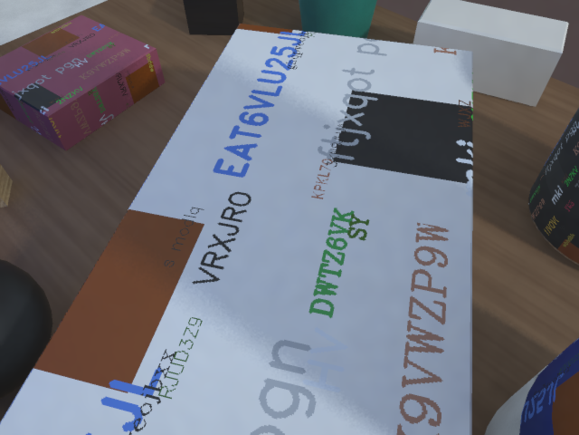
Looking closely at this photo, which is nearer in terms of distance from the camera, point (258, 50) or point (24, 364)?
point (24, 364)

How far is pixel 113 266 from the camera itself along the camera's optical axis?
148 millimetres

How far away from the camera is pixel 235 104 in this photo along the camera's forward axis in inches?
7.83

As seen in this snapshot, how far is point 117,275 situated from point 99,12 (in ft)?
1.031

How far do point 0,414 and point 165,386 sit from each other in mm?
104

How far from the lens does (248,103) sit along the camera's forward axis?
199 mm

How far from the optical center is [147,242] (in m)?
0.154

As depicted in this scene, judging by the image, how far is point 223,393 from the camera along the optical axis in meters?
0.123

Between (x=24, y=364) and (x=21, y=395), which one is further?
(x=24, y=364)

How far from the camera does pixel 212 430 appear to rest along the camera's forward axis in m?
0.117

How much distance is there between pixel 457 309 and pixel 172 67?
0.881ft

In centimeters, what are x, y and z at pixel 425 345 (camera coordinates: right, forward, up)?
(3.9, 13.0, -3.6)

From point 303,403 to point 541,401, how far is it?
0.068m

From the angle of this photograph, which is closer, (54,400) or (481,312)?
(54,400)

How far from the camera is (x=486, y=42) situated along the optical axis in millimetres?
278

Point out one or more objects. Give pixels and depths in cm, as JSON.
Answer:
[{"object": "box", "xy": [76, 80], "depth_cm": 27.4}]

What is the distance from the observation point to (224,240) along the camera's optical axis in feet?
0.505

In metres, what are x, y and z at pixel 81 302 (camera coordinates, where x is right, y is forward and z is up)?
(-0.063, 0.140, -0.026)
